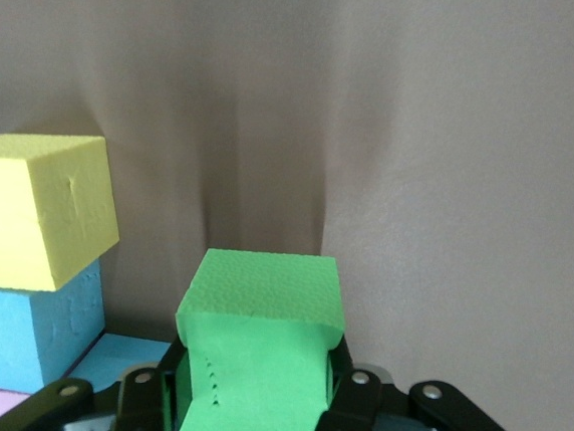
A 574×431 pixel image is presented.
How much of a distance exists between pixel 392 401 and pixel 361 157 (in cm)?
12.1

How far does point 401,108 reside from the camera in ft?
0.620

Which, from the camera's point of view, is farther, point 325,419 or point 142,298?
point 142,298

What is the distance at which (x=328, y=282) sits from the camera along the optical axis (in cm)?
15.1

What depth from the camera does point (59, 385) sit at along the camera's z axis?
4.25 inches

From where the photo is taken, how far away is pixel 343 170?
7.97 inches

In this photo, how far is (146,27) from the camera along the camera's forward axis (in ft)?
0.620

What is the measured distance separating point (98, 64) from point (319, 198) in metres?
0.134

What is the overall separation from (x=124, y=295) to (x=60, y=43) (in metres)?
0.147

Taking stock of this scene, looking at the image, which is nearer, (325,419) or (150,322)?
(325,419)

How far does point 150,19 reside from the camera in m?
0.188

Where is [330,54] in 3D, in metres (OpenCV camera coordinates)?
(0.021, -0.077, 0.184)

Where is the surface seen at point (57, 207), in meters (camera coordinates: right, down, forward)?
(-0.104, -0.004, 0.176)

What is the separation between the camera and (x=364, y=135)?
19.5 cm

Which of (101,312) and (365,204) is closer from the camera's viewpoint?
(365,204)

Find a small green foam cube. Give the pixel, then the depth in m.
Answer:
(259, 369), 0.137 m

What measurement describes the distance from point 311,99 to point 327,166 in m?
0.034

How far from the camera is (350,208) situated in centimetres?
20.9
